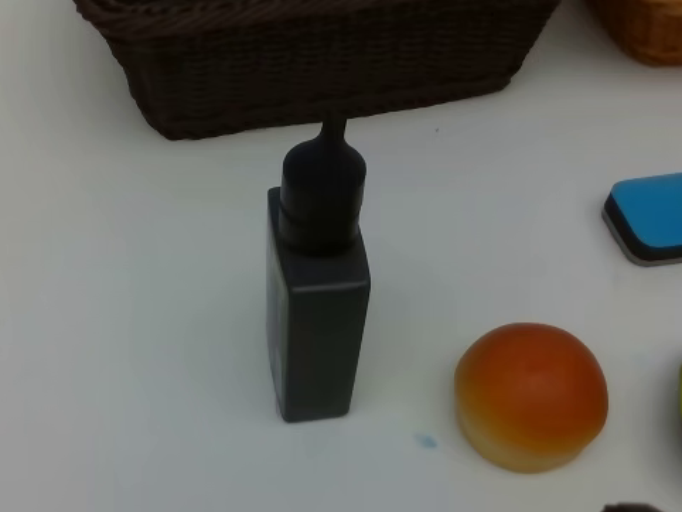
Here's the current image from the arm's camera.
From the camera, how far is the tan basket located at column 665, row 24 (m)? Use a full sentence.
In this image, the depth of the tan basket located at column 665, row 24 is roughly 0.569 m.
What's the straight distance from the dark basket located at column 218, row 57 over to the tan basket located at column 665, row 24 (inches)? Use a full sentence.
Going straight from the dark basket located at column 218, row 57 to the tan basket located at column 665, row 24 covers 11.9 in.
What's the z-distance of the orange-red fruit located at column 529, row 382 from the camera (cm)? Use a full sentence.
From where the picture was taken, the orange-red fruit located at column 529, row 382 is about 37.3 cm away.
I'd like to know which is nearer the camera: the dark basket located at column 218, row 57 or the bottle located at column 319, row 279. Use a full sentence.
Comparing the dark basket located at column 218, row 57 and the bottle located at column 319, row 279, the smaller distance from the camera belongs to the bottle.
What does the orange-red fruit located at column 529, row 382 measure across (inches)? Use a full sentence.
The orange-red fruit located at column 529, row 382 is approximately 2.6 in in width.
